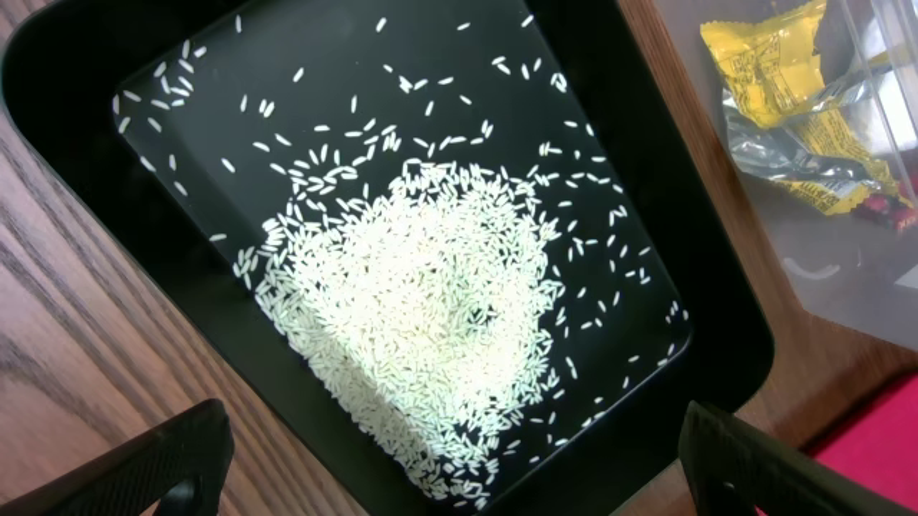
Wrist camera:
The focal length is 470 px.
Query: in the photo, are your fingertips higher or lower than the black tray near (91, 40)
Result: lower
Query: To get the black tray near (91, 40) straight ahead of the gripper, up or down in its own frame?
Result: up
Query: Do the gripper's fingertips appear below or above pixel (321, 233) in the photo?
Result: below
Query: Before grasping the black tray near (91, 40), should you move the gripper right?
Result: no
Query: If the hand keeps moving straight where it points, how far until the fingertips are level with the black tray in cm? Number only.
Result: 9.0
